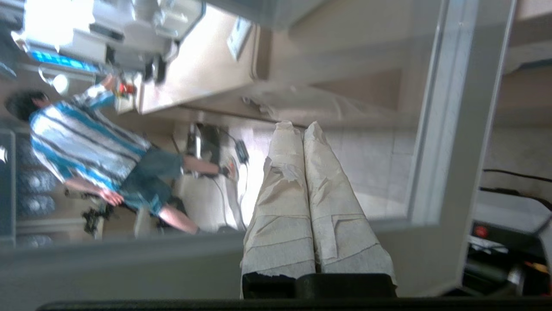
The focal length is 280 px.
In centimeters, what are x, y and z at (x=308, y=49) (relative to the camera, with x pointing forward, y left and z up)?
(50.3, -5.7, 19.1)

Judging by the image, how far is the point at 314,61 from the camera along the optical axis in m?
0.490

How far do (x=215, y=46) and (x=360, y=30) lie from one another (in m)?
0.617

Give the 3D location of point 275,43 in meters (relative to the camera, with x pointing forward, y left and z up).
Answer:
(0.599, 0.004, 0.241)

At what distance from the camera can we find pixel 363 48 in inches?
15.71

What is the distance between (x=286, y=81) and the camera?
0.560m

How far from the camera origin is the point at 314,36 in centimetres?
49.0

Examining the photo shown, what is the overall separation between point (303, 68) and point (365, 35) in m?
0.140

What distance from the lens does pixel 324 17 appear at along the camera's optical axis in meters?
0.470

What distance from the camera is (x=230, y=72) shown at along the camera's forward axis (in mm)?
787

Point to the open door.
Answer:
(435, 130)

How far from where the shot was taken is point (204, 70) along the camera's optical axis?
0.984 m

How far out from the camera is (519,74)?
24.71 inches
